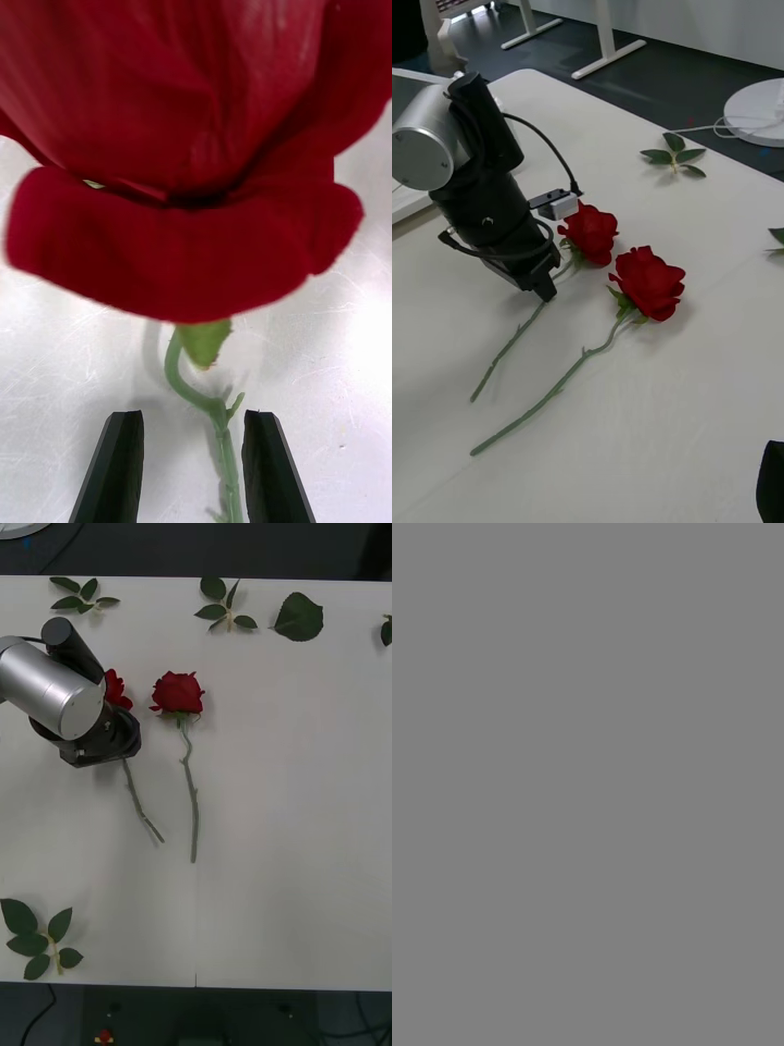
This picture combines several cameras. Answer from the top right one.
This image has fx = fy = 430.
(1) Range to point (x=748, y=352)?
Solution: 0.473 metres
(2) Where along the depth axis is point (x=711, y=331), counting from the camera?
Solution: 0.497 metres
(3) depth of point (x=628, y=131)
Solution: 0.820 metres
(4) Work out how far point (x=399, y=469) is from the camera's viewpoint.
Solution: 0.455 metres
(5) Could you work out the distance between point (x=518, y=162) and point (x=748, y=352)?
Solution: 0.316 metres
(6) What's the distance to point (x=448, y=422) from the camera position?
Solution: 0.481 metres
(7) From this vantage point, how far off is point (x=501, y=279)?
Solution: 0.616 metres
